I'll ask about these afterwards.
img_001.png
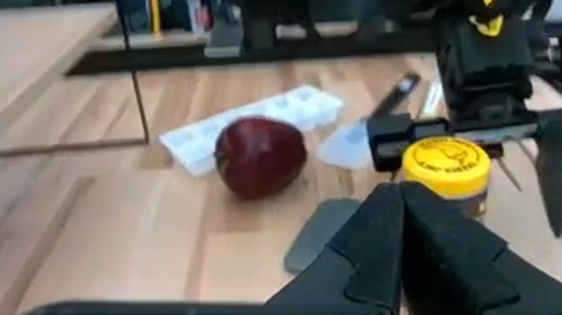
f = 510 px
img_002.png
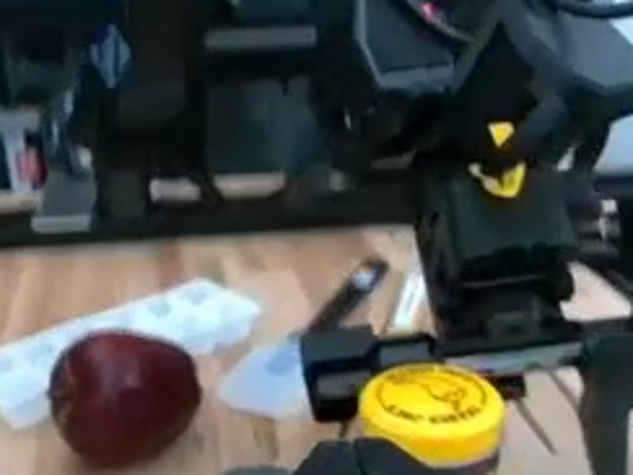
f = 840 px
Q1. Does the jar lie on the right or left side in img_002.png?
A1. Right.

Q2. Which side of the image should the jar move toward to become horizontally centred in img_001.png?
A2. Left.

